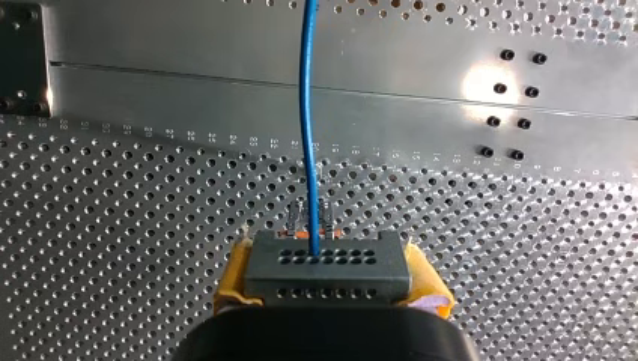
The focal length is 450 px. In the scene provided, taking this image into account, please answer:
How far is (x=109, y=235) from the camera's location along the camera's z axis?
0.47 m

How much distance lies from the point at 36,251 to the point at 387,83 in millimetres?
394

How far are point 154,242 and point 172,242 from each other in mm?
18

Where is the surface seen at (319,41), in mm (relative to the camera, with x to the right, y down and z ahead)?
(-1, -138, 411)

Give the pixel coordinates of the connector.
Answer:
(328, 263)

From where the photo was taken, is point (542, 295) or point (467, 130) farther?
point (542, 295)

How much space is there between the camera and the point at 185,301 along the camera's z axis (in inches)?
19.28

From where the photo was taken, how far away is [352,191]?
1.497 ft

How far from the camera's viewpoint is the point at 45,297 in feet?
1.59

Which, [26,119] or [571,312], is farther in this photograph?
[571,312]

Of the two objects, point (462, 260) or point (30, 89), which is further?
point (462, 260)

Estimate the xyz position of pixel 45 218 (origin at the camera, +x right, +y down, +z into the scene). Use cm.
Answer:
(-27.7, 2.6, 45.9)

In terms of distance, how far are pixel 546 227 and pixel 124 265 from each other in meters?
0.44

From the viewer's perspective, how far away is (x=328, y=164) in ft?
1.46

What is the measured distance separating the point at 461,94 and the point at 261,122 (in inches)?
7.51

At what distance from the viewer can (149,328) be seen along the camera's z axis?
1.637 feet

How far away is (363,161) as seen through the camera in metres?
0.45

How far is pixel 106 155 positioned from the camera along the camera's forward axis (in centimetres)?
44.2
